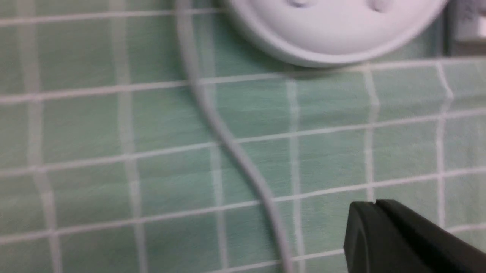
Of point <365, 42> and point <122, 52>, point <122, 52> is lower.
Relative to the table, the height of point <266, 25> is 29 millimetres.
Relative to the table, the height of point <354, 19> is 29 millimetres.
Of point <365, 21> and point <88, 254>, point <88, 254> is lower.
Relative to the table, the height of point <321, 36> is 29 millimetres.
